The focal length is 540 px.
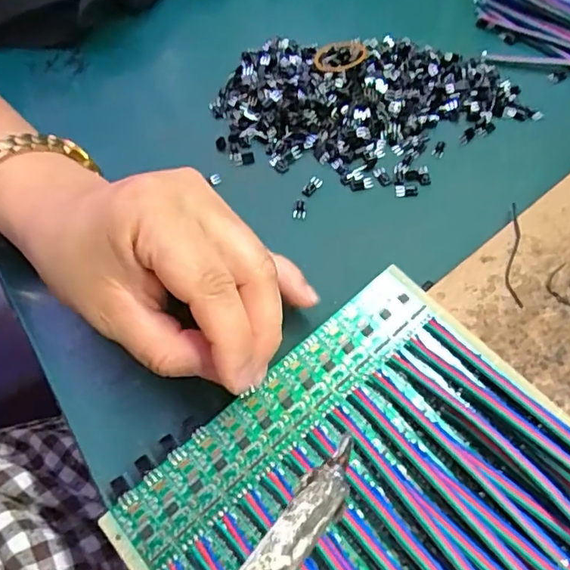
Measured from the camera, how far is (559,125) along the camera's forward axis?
314 millimetres

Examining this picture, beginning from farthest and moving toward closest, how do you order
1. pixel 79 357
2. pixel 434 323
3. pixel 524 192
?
pixel 524 192
pixel 79 357
pixel 434 323

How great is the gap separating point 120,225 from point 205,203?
3.4 cm

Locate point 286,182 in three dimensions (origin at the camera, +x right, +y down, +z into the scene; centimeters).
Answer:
(0.2, -5.8, 30.6)

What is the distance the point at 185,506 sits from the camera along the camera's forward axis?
218 millimetres

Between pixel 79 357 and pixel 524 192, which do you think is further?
pixel 524 192

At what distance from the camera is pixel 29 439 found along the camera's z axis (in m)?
0.400

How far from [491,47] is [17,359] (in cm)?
88.7

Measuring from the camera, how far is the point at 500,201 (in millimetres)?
299

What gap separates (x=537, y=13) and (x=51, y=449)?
0.446 metres

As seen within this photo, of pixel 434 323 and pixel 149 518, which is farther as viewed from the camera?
pixel 434 323

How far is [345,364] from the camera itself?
0.239m

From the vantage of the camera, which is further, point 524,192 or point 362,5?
point 362,5

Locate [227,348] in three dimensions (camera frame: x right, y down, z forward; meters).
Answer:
(-0.020, 0.023, 0.201)

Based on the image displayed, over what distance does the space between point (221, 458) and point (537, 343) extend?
0.484 feet

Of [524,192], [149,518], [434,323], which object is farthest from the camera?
[524,192]

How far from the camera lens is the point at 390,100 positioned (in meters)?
0.322

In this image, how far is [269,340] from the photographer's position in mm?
221

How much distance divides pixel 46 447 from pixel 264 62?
303 millimetres

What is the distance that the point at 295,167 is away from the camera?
311mm

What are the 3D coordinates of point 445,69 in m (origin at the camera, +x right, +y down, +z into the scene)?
(0.104, -0.138, 0.337)

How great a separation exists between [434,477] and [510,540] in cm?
3.4

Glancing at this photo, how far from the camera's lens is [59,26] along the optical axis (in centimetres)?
38.2
